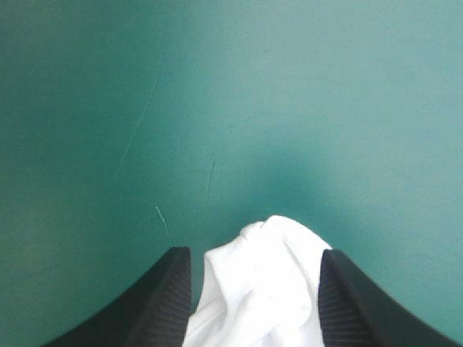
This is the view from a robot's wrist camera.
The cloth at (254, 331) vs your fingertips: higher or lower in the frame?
Lower
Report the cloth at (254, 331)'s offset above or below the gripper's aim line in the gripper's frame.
Down by 5.4 cm
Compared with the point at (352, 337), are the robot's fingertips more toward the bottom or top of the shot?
Top
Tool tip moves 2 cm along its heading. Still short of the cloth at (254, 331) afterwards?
Yes
